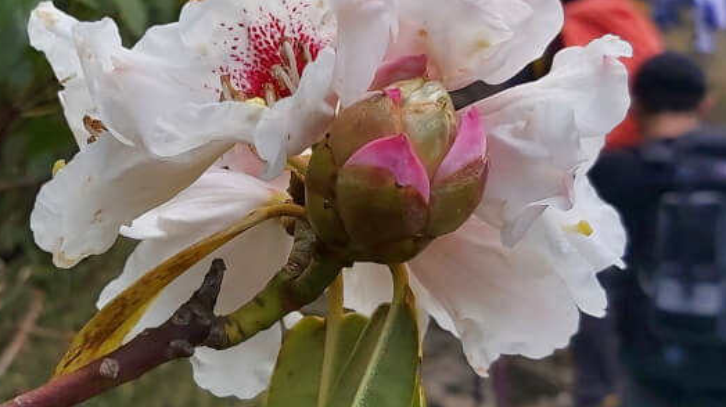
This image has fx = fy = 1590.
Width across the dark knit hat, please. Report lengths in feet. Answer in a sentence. I'd say 0.5 ft.
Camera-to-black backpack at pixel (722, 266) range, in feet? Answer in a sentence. It's roughly 11.3 ft from the lens.
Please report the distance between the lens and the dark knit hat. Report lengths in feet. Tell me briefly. Roughly 11.7 ft from the viewpoint.
